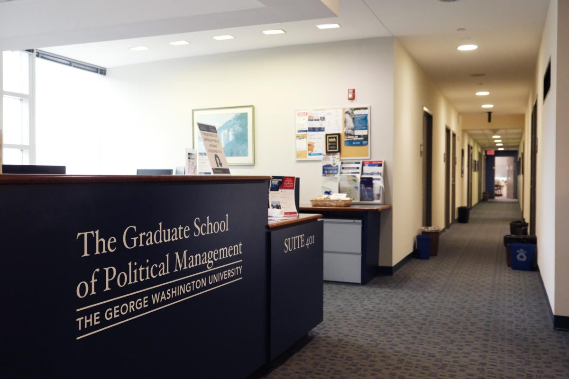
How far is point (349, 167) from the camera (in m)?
6.027
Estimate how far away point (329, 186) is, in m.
6.090
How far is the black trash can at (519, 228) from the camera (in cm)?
821.9
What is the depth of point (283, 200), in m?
3.637
